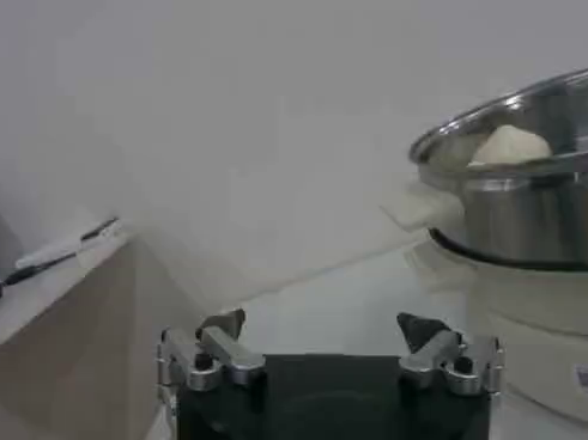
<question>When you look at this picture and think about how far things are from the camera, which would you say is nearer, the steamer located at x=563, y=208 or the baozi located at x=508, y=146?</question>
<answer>The steamer</answer>
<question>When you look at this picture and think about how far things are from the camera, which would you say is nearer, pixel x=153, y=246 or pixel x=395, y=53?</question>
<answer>Pixel x=395, y=53</answer>
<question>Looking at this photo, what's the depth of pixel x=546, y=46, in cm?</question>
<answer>58.9 cm</answer>
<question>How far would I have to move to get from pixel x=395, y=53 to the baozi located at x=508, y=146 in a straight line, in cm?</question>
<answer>29.4 cm</answer>
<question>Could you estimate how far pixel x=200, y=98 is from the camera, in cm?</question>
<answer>65.9 cm</answer>
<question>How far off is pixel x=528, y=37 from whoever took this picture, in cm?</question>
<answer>58.7 cm</answer>
